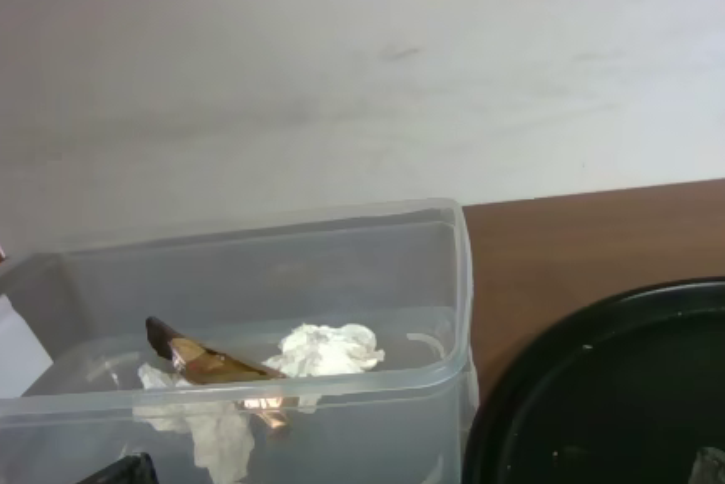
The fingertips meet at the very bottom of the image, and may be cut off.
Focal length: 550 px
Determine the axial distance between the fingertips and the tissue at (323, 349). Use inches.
9 in ahead.

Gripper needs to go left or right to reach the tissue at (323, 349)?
Left.

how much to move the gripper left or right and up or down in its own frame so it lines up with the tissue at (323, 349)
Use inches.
It's 3 in left and 5 in down.

